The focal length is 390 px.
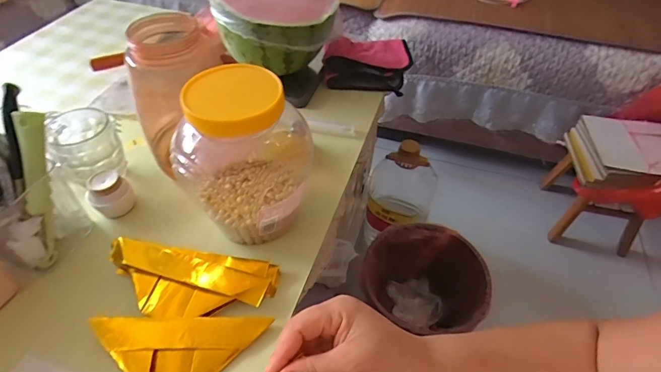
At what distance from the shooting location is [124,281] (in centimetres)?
44.4

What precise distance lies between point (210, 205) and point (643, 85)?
3.543ft

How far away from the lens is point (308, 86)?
27.76 inches

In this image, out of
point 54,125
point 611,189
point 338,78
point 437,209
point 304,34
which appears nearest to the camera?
point 54,125

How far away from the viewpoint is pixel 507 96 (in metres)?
1.066

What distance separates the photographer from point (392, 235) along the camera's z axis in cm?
78.3

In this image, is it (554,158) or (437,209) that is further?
(437,209)

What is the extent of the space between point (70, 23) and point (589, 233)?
4.502 feet

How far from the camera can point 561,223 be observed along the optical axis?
1.052m

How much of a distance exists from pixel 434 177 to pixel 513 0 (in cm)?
64.6

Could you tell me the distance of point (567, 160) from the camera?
44.01 inches

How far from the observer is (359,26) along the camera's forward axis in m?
1.132

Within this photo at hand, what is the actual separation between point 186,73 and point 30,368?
0.334m

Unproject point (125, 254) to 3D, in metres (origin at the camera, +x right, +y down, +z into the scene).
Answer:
(-0.232, 0.077, 0.446)

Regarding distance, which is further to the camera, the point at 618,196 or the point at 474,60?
the point at 474,60

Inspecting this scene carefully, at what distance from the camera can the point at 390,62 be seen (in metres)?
0.736

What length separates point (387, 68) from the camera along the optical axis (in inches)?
28.74

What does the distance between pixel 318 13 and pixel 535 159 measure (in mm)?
902

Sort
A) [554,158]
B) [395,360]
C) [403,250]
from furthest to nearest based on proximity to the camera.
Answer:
[554,158] > [403,250] > [395,360]

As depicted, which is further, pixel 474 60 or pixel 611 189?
pixel 474 60

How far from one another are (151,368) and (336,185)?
0.320 metres

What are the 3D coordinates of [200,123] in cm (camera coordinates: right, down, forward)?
(-11.9, -5.7, 36.0)

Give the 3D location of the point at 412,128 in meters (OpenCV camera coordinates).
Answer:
(0.269, -0.190, 1.296)
